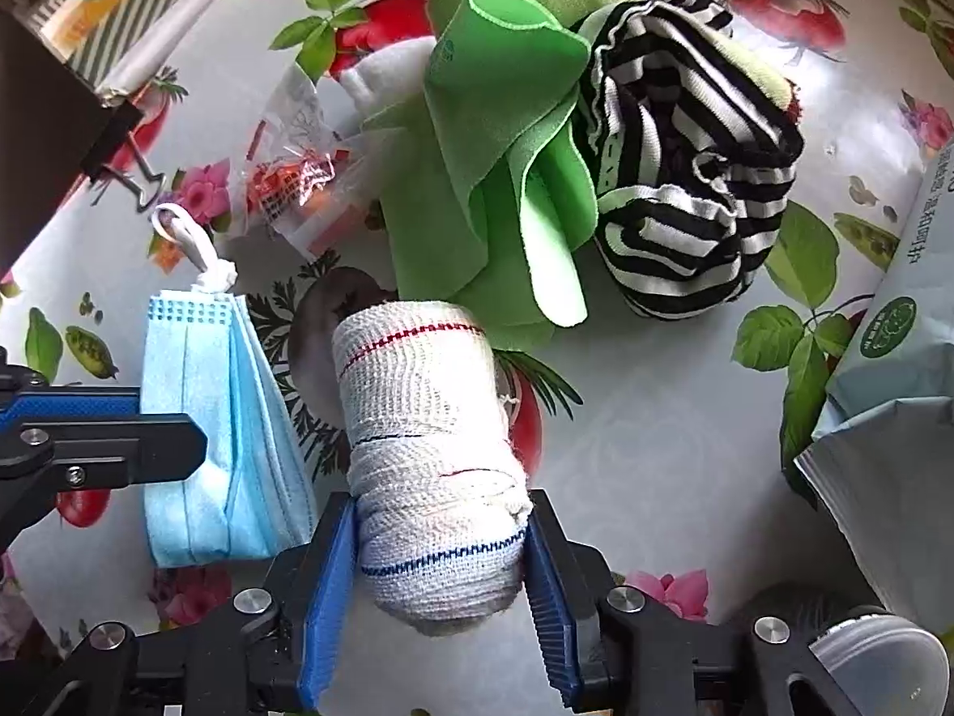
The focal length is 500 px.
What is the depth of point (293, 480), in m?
0.141
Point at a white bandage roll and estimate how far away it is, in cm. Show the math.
Position in the image: (425, 434)
Edges: (347, 476), (515, 455)
Size in the image = √((515 - 347)² + (476 - 455)²) = 169 px
Actual size ≈ 4.0 cm
Depth = focal length · actual size / size in the image = 500 · 4.0 / 169 = 11.8 cm
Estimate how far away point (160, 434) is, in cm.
11.4
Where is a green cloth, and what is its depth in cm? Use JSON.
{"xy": [500, 167], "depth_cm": 11.1}
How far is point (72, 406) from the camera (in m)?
0.108
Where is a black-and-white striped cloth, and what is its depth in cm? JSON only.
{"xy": [686, 182], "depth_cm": 10.8}
